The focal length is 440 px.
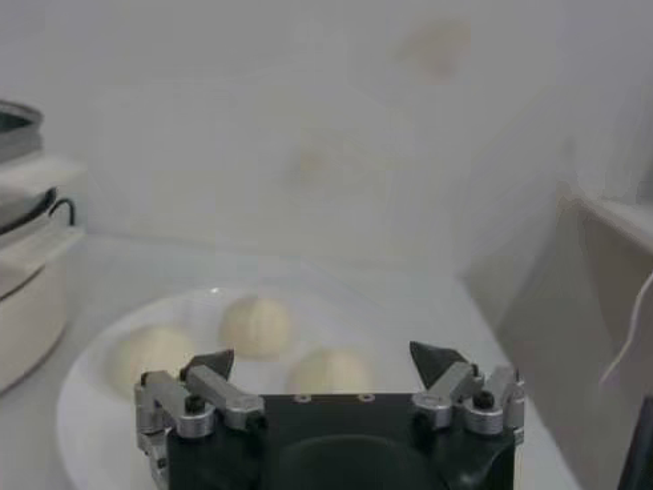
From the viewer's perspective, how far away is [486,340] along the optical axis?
1.892ft

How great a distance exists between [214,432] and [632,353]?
82.2 centimetres

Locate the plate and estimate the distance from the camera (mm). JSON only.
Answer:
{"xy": [89, 413], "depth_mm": 359}

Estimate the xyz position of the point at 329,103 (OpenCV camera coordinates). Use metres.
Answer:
(0.003, -0.191, 0.597)

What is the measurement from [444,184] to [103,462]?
20.98 inches

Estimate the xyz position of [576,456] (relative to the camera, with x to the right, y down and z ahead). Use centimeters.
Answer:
(46.4, 39.2, 82.4)

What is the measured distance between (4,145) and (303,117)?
1.195 ft

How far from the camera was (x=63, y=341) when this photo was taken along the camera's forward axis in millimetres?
453

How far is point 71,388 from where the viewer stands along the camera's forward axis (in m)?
0.371

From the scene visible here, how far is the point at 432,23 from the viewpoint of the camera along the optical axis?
567 millimetres

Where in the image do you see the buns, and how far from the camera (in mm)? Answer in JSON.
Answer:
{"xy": [258, 322], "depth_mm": 480}

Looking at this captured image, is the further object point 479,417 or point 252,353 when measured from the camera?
point 252,353

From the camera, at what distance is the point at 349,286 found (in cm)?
65.7

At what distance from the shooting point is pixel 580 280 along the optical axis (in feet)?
2.310

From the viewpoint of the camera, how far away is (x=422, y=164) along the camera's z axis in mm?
632

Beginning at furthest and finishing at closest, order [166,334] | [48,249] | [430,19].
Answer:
[430,19], [166,334], [48,249]

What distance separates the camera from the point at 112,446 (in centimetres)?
33.9

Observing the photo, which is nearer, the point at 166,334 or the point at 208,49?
the point at 166,334
